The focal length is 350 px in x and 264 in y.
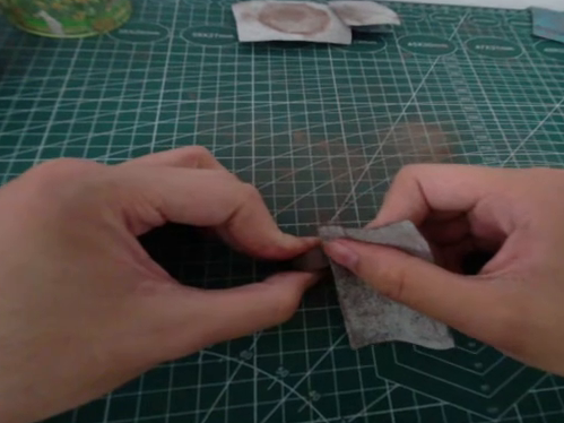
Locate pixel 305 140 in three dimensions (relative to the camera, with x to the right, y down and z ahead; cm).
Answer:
(1.4, -5.2, 19.2)

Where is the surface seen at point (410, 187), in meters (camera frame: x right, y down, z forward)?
(0.046, -0.011, 0.119)

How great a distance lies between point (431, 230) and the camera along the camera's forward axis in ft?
0.455

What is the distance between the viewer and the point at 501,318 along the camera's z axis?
0.098 m

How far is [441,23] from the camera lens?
239 millimetres

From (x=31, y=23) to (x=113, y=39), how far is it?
1.52 inches

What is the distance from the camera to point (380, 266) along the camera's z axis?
0.394ft

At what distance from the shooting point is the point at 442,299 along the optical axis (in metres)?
0.107

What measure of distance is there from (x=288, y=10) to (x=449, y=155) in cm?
17.2

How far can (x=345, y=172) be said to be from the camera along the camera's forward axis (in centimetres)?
18.2

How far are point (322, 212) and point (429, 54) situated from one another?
0.175 meters

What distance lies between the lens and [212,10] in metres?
0.241

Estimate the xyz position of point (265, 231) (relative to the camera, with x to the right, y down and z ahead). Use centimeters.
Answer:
(-0.5, 0.9, 12.8)

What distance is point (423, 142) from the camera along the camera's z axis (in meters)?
0.190

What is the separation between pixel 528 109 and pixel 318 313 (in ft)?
0.687

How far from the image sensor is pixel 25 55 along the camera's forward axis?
0.727ft
